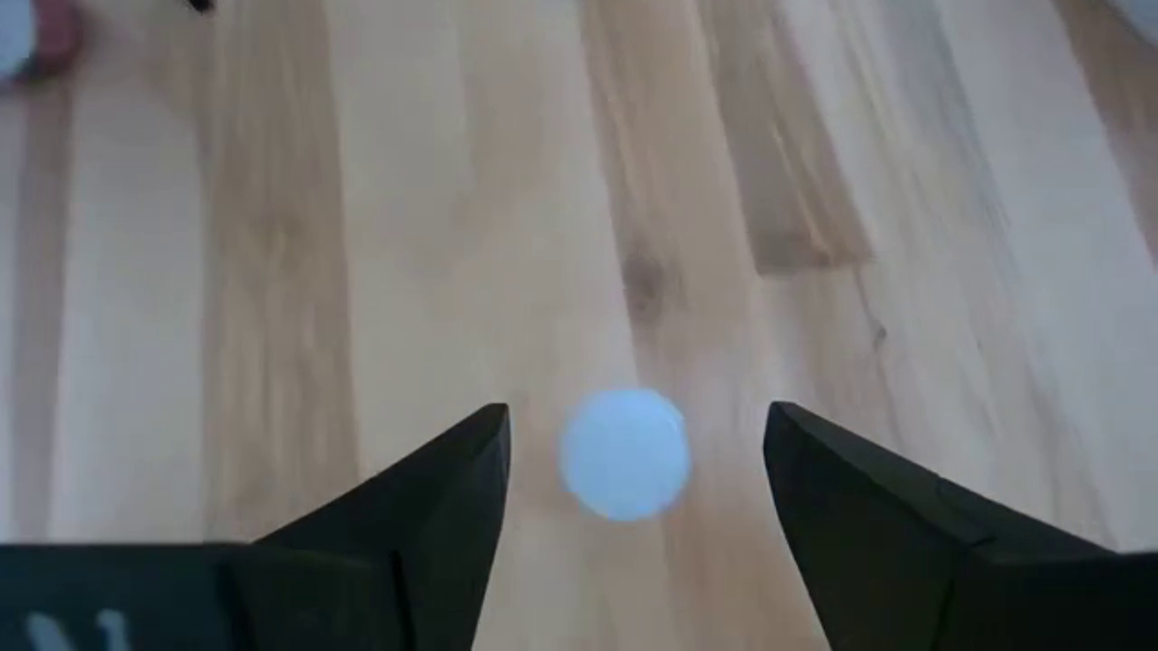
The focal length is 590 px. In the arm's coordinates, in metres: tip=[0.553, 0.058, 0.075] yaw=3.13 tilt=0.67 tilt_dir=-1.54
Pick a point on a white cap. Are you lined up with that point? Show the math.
White cap: pixel (623, 451)
Spot straight below the gripper: (640, 437)
Gap right in the picture ≈ -0.004 m
Gap up in the picture ≈ -0.002 m
Picture right, in the arm's axes = (cos(yaw), sin(yaw)) = (cos(3.13), sin(3.13)) = (-1.000, 0.012)
Picture up, in the arm's axes = (-sin(yaw), cos(yaw)) = (-0.012, -1.000)
Move = gap right × picture right + gap up × picture up = -0.004 × (-1.000, 0.012) + (-0.002) × (-0.012, -1.000) = (0.004, 0.002) m
Goal = tip + move = (0.553, 0.058) + (0.004, 0.002) = (0.557, 0.060) m
Length of the move = √(0.004² + 0.002²) = 0.004 m
Lined up (within 0.02 m)? 0.004 < 0.02, so yes
